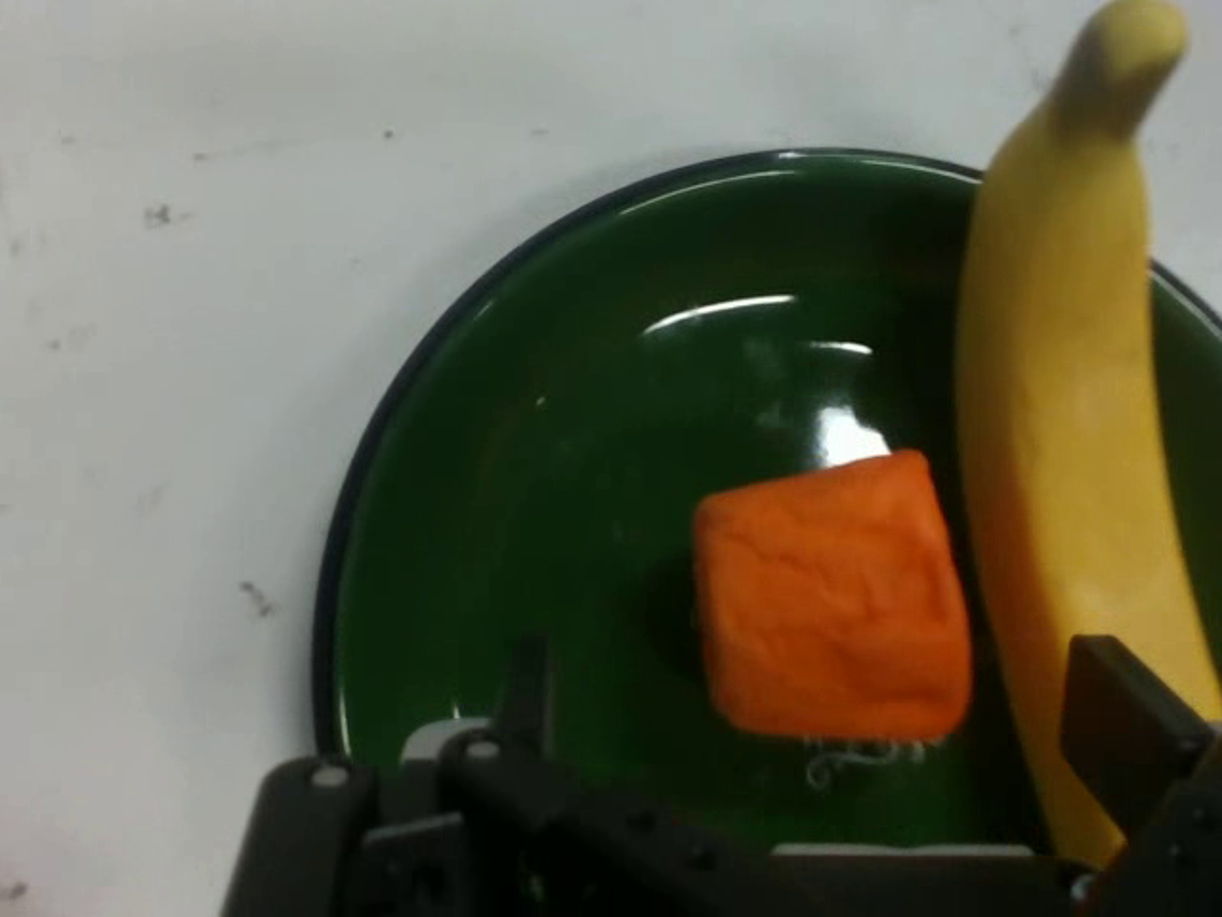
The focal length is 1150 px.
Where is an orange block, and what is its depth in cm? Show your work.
Pixel: (833, 593)
Edges: (818, 473), (846, 737)
Apparent size = √((846 − 818)² + (737 − 473)²) = 265 px
Real size ≈ 5.1 cm
Depth = focal length × real size / apparent size = 1150 × 5.1 / 265 = 22.1 cm
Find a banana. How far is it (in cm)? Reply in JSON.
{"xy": [1070, 478], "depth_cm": 23.7}
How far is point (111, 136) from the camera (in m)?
0.300
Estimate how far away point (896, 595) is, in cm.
21.4
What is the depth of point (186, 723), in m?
0.261
